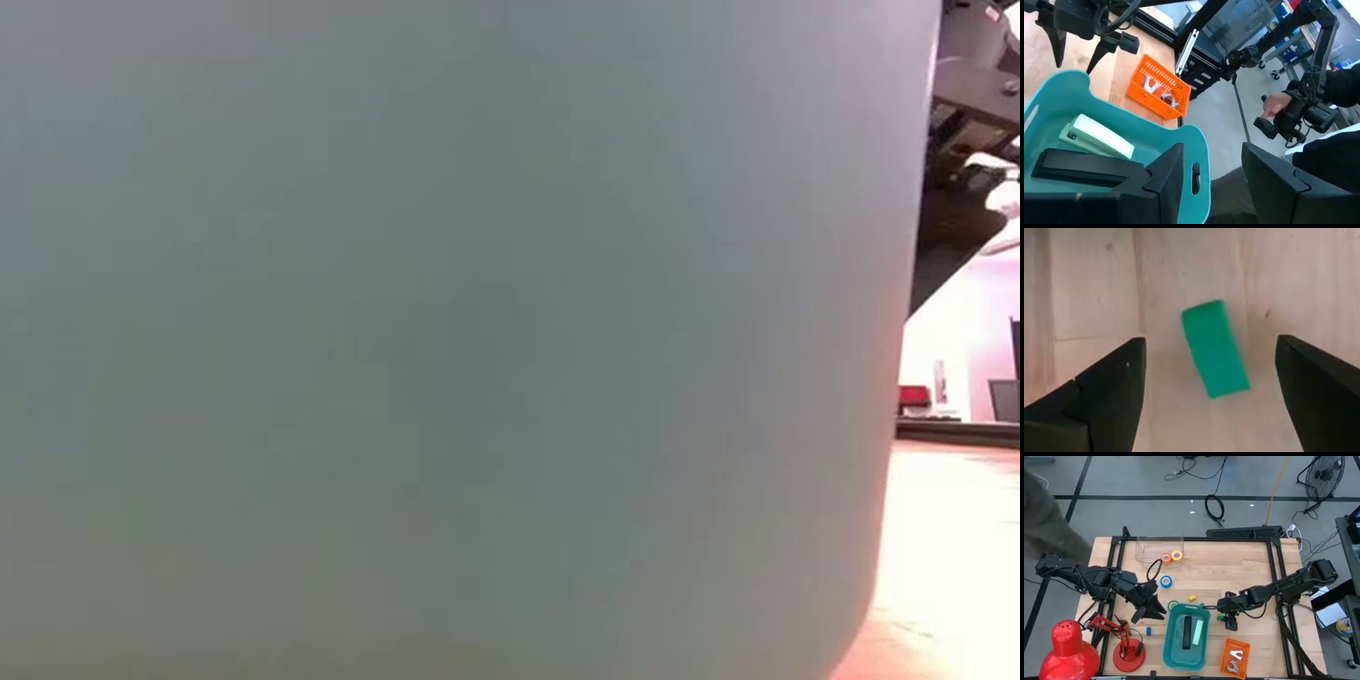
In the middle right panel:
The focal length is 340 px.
Measured along its longest side, the small green block @ (1215, 350) is about 3.7 cm.
The span of the small green block @ (1215, 350) from edge to edge is 1.8 cm.
The camera sees the small green block @ (1215, 350) at a depth of 13.1 cm.
